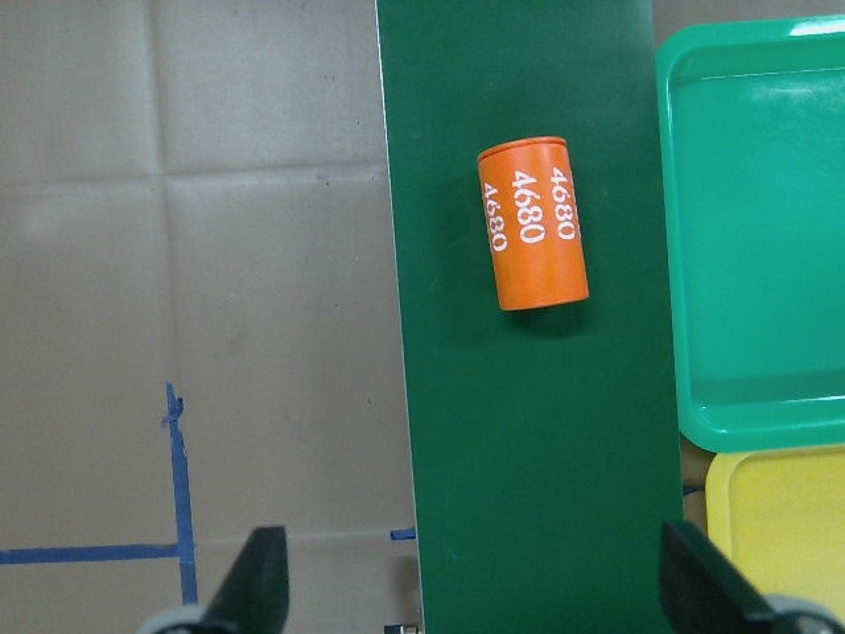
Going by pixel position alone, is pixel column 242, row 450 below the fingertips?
no
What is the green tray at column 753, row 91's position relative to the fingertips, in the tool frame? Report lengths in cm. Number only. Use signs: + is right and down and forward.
(+20.2, -18.3, +25.6)
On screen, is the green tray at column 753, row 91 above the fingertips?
yes
